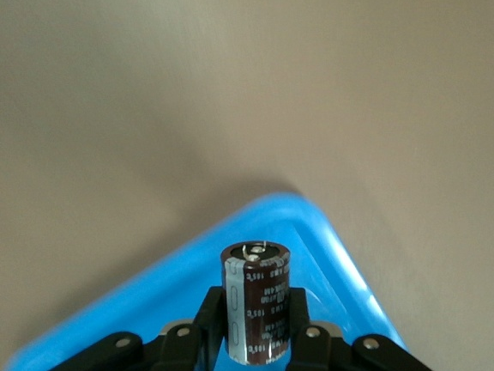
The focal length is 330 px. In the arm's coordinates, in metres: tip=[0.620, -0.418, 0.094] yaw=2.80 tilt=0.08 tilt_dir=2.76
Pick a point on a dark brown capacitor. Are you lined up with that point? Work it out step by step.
Dark brown capacitor: at (256, 299)
Where the gripper would land: (256, 318)
Offset right in the image ≈ 0.000 m
Offset up in the image ≈ 0.022 m
Image right, in the arm's axes = (cos(yaw), sin(yaw)) = (cos(2.80), sin(2.80)) = (-0.942, 0.335)
Image up, in the arm's axes = (-sin(yaw), cos(yaw)) = (-0.335, -0.942)
Move = offset right × image right + offset up × image up = 0.000 × (-0.942, 0.335) + 0.022 × (-0.335, -0.942) = (-0.007, -0.021) m
Goal = tip + move = (0.620, -0.418) + (-0.007, -0.021) = (0.613, -0.439) m
Length of the move = √((-0.007)² + (-0.021)²) = 0.022 m
Lined up (within 0.02 m)? 0.022 ≥ 0.02, so no
